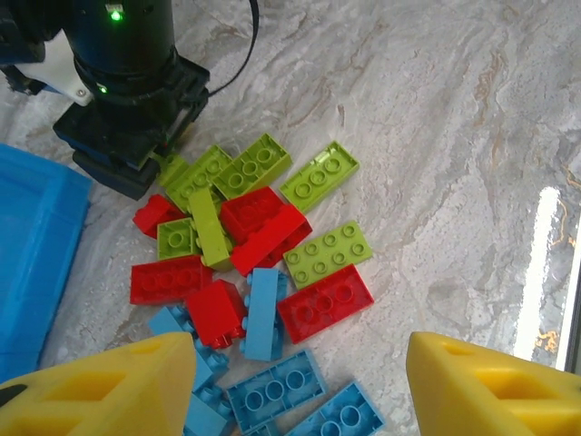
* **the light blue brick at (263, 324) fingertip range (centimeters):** 16.2
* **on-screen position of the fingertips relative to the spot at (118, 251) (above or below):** below
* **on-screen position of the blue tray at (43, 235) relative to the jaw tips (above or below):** above
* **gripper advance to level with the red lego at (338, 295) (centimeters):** 13.9
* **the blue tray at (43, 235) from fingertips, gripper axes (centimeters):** left by 20.8, down by 6.5, forward by 18.2
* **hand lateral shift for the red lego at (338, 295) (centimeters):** right by 2.8
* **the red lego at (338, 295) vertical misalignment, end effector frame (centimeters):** down by 8.9
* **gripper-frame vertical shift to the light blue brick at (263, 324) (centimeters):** down by 10.2
